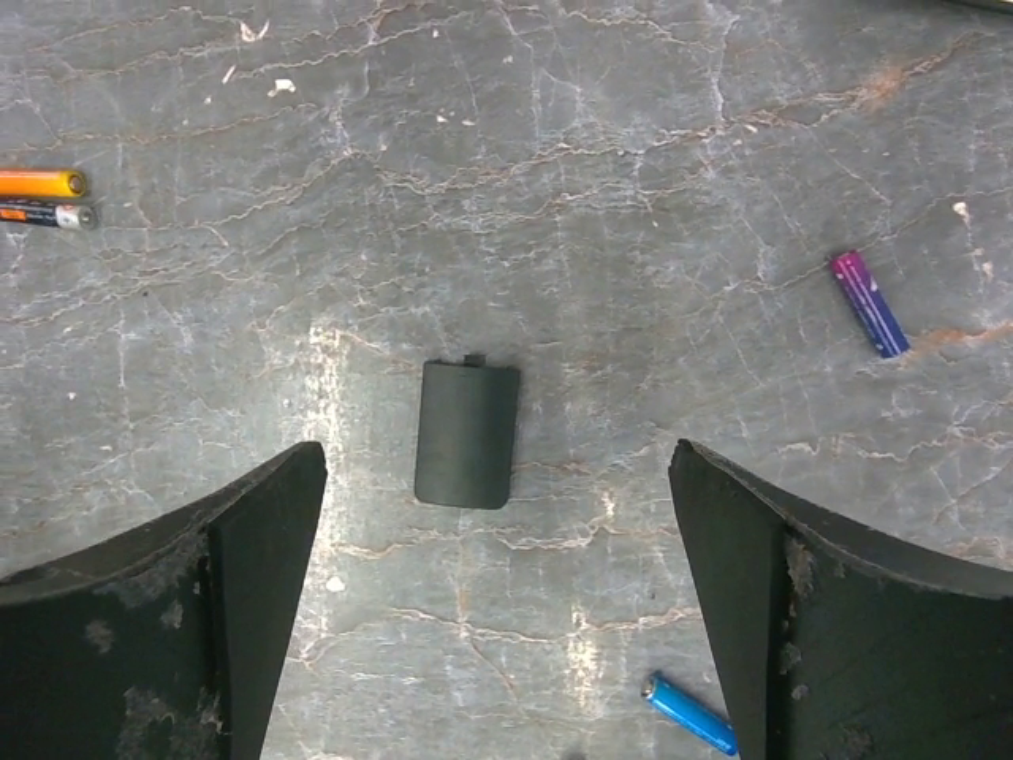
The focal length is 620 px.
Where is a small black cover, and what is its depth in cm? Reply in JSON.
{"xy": [469, 399], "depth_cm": 24.3}
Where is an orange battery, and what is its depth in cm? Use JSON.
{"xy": [26, 182], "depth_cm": 24.3}
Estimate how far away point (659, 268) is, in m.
0.241
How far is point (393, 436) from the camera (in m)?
0.251
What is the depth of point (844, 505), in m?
0.244
